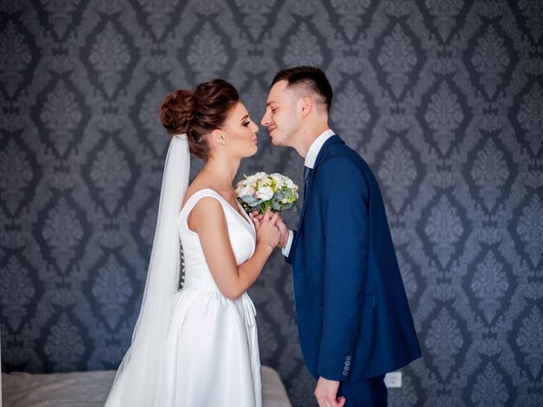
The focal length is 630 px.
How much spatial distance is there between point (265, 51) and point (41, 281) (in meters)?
2.19

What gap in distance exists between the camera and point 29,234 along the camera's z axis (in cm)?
427

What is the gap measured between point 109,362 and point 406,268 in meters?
2.15

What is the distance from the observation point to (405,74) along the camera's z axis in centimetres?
443

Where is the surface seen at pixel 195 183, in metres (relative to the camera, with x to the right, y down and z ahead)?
(-0.35, -0.09, 2.89)

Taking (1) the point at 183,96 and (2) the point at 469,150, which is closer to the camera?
(1) the point at 183,96

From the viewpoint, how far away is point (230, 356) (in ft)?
8.94

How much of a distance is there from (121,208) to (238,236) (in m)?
1.73

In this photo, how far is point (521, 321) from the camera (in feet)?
14.8

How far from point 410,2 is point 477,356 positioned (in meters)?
2.56

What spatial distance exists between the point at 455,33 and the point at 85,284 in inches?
123

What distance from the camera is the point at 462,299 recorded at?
4473 millimetres

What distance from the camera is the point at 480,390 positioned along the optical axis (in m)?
4.50

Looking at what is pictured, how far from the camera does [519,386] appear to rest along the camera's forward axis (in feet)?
14.8

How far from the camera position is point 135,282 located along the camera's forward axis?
4289 mm

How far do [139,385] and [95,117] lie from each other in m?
2.16

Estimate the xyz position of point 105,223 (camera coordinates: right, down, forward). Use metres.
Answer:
(-1.13, 0.13, 4.29)

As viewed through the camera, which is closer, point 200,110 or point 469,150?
point 200,110

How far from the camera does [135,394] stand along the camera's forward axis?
8.93 ft

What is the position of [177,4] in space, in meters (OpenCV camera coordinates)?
(-0.64, -1.36, 4.29)

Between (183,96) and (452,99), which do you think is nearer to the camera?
(183,96)
